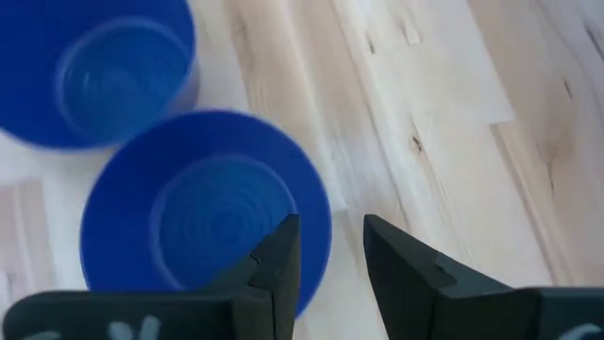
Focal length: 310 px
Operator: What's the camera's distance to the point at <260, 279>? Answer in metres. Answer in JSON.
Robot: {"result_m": 0.063}
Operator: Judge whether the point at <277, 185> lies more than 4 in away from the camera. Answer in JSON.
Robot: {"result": true}
